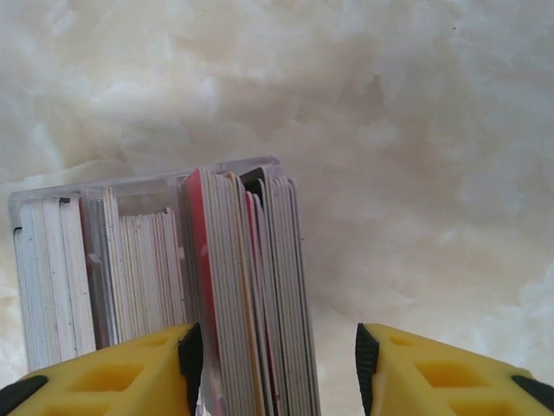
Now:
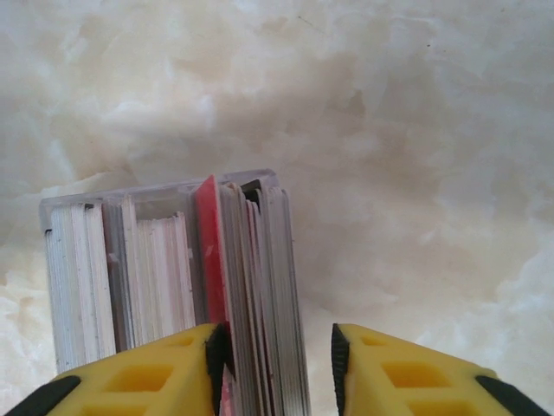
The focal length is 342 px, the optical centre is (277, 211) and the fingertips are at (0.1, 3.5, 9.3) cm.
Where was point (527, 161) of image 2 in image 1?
out of view
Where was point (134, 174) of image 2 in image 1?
[128, 163]
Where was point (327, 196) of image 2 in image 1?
[340, 190]
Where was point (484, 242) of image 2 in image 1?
[508, 242]
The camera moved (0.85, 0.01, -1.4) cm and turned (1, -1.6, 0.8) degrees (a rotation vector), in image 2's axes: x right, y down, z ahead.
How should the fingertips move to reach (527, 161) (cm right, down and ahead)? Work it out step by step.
In image 1: out of view, so can't triangulate
Estimated depth ≈ 15.7 cm
Right of the camera ≈ 11.7 cm
Down from the camera ≈ -2.3 cm
Offset = (right, down, depth) − fingertips = (11.7, -2.3, 15.7) − (0.1, 3.5, 9.3) = (11.6, -5.8, 6.4) cm
Would the fingertips close on that exact spot? no
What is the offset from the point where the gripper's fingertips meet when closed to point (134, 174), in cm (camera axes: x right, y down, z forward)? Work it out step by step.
In image 1: (128, 163)
Lens distortion: small
Corrected for the turn = (128, 163) rotated by (-1, 1.6, -0.8) degrees = (139, 172)
Shift in x = 139 − 134 = 5 px, too small to triangulate
Estimated depth ≈ 17.9 cm
Right of the camera = (x − centre x) × depth / focal length = (134 − 277) × 17.9 / 342 = -7.5 cm
Down from the camera = (y − centre y) × depth / focal length = (174 − 211) × 17.9 / 342 = -1.9 cm
Offset = (right, down, depth) − fingertips = (-7.5, -1.9, 17.9) − (0.1, 3.5, 9.3) = (-7.6, -5.4, 8.6) cm
Would the fingertips close on that exact spot? no
